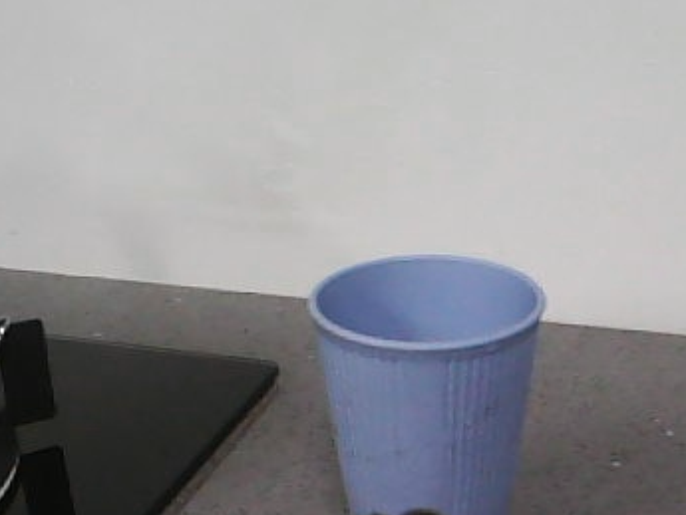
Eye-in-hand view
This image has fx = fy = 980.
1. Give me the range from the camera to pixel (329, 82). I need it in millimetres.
557
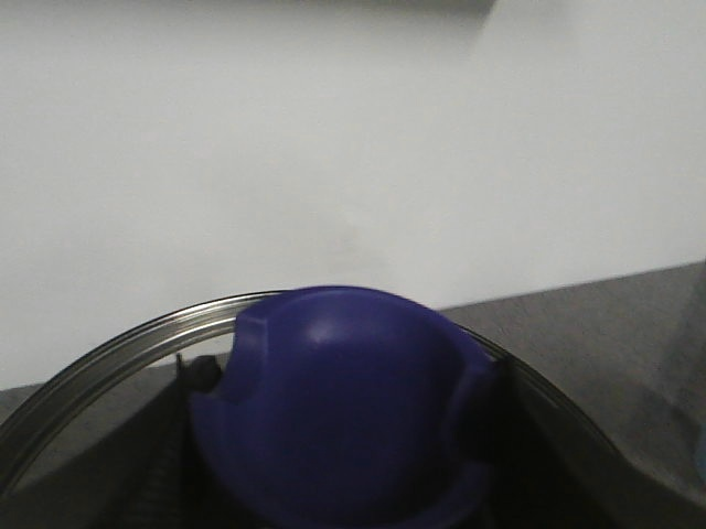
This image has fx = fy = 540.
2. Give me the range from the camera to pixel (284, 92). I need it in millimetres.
360
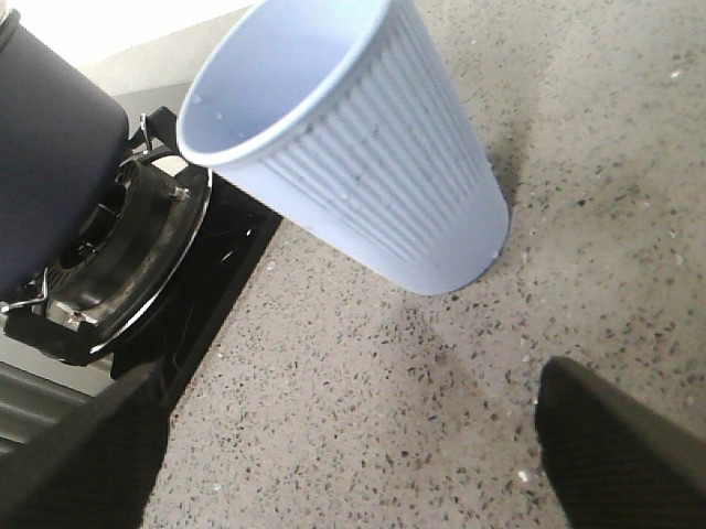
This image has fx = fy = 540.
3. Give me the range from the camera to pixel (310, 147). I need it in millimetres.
140
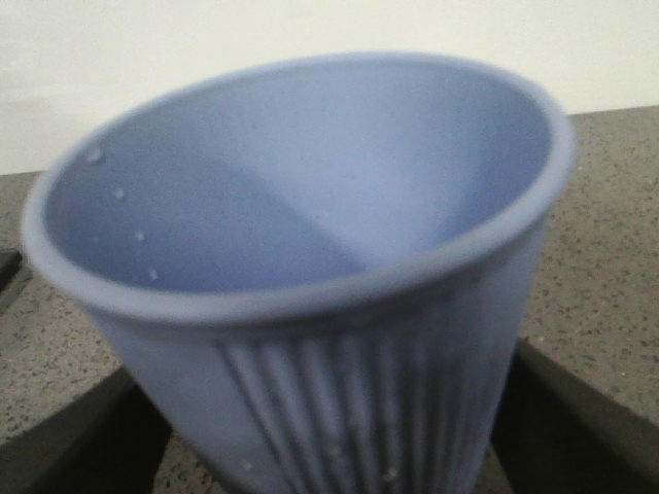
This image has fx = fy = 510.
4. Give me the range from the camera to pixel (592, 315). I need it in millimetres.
187
